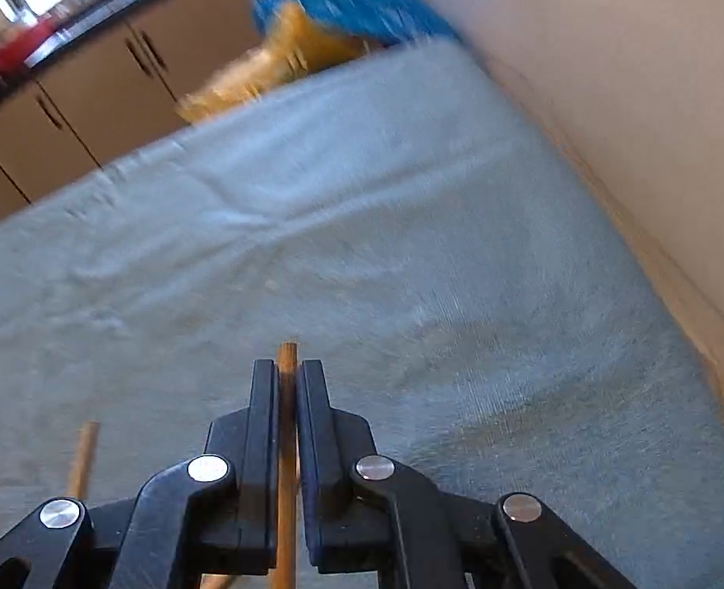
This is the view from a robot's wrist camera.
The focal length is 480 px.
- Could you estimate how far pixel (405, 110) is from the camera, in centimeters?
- Around 36.8 cm.
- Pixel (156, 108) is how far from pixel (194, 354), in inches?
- Approximately 51.8 in.
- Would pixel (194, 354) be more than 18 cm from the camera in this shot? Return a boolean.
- True
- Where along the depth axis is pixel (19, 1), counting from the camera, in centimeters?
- About 134.7 cm from the camera.
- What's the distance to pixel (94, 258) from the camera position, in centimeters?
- The camera is 36.9 cm from pixel (94, 258).
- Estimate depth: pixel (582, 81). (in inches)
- About 15.1 in from the camera.
